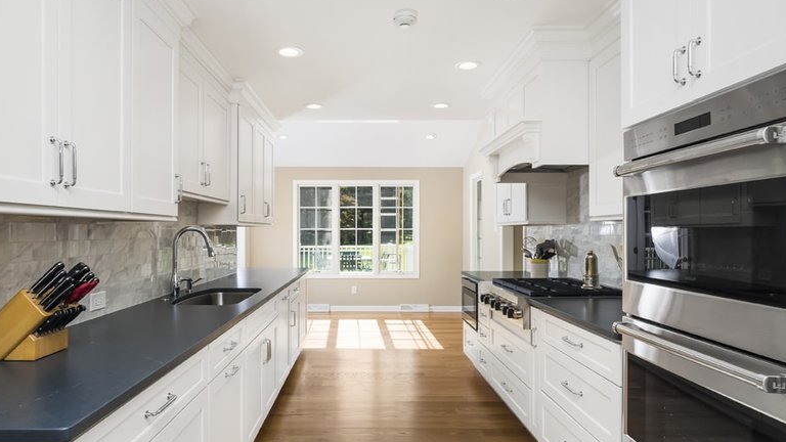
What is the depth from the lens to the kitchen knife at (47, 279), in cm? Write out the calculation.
Opposite edges: (31, 292), (65, 263)
Physical size parallel to the image plane ≈ 14.1 cm
Size in the image = √((65 − 31)² + (292 − 263)²) = 45 px
Focal length ≈ 490 px
Depth = focal length × physical size ÷ size in the image = 490 × 14.1 ÷ 45 = 153.5 cm
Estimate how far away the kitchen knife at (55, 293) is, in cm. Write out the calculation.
Opposite edges: (72, 279), (44, 310)
Physical size parallel to the image plane ≈ 13.1 cm
Size in the image = √((72 − 44)² + (310 − 279)²) = 42 px
Depth = focal length × physical size ÷ size in the image = 490 × 13.1 ÷ 42 = 152.8 cm
